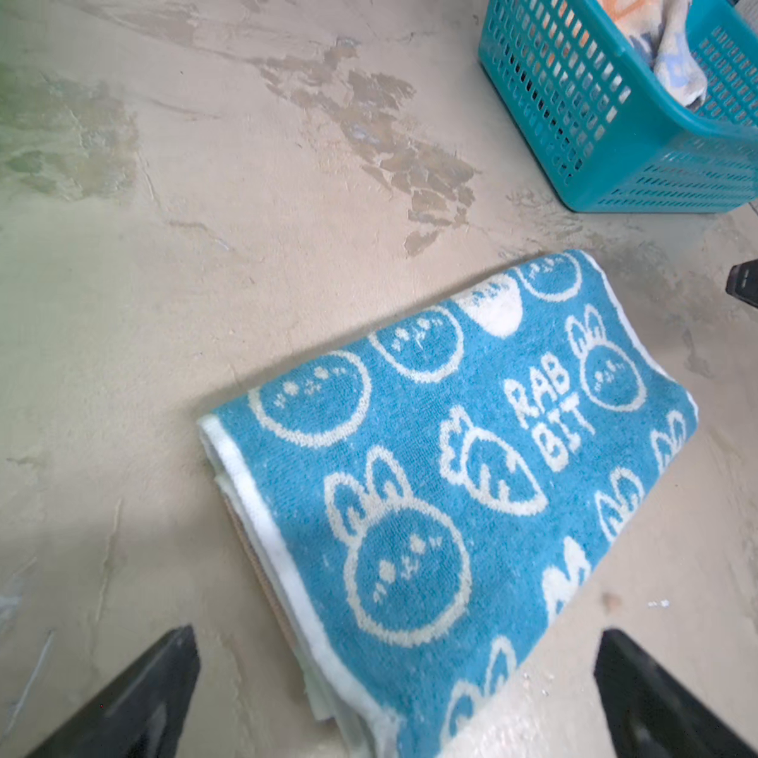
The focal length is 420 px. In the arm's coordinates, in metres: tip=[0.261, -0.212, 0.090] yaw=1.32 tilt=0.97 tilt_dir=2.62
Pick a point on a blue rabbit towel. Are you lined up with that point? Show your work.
Blue rabbit towel: pixel (440, 469)
Going straight down, the gripper lands at: (330, 604)
Error right in the image ~ 0.047 m
Error up in the image ~ 0.047 m
Image right, in the arm's axes = (cos(yaw), sin(yaw)) = (cos(1.32), sin(1.32)) = (0.248, 0.969)
Image up, in the arm's axes = (-sin(yaw), cos(yaw)) = (-0.969, 0.248)
Move = error right * image right + error up * image up = 0.047 * (0.248, 0.969) + 0.047 * (-0.969, 0.248) = (-0.034, 0.057) m
Target = tip + move = (0.261, -0.212) + (-0.034, 0.057) = (0.227, -0.155) m
Distance to move = sqrt((-0.034)**2 + 0.057**2) = 0.066 m
Lined up (within 0.02 m)? 0.066 >= 0.02, so no
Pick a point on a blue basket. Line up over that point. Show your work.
Blue basket: pixel (630, 153)
Going straight down, the gripper lands at: (330, 604)
Error right in the image ~ 0.188 m
Error up in the image ~ 0.257 m
Image right, in the arm's axes = (cos(yaw), sin(yaw)) = (cos(1.32), sin(1.32)) = (0.248, 0.969)
Image up, in the arm's axes = (-sin(yaw), cos(yaw)) = (-0.969, 0.248)
Move = error right * image right + error up * image up = 0.188 * (0.248, 0.969) + 0.257 * (-0.969, 0.248) = (-0.202, 0.246) m
Target = tip + move = (0.261, -0.212) + (-0.202, 0.246) = (0.059, 0.034) m
Distance to move = sqrt((-0.202)**2 + 0.246**2) = 0.318 m
Lined up before moving (within 0.02 m)? 0.318 >= 0.02, so no
